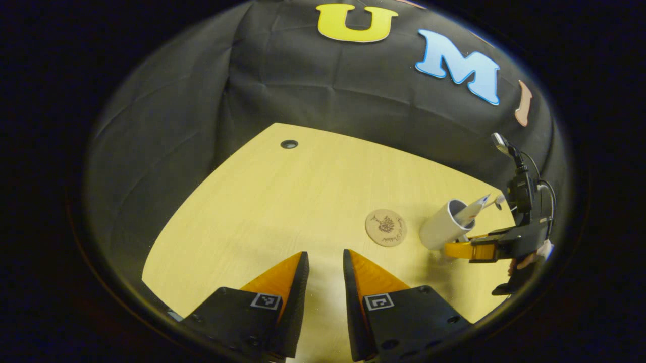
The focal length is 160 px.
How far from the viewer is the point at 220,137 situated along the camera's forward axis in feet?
2.586

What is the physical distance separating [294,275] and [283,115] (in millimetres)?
765

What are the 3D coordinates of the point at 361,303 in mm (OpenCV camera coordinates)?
(21, 77, 66)

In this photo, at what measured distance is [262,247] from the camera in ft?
0.859

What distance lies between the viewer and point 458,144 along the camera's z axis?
513mm

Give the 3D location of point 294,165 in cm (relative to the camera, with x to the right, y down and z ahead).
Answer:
(-8.1, -6.0, 42.9)

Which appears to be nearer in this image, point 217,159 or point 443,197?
point 443,197

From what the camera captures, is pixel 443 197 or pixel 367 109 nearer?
pixel 443 197

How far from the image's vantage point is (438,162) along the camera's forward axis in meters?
0.618

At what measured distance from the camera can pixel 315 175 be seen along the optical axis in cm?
40.8

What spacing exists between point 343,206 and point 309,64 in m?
0.630

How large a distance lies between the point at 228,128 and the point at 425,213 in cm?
107.2

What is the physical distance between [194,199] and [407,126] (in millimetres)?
791

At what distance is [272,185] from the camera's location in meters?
0.366

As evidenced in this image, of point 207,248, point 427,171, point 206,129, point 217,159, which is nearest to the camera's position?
point 207,248

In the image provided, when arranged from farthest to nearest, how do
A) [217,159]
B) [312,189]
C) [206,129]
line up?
[217,159]
[206,129]
[312,189]

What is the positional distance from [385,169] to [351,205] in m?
0.202

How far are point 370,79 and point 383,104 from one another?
12.7 cm

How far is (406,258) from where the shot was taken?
27.1 centimetres

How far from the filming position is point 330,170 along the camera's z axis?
1.412 ft

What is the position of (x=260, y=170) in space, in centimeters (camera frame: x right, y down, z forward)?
(-16.7, -4.3, 40.1)

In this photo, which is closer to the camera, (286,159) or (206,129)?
(286,159)

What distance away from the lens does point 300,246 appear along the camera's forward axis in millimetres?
275
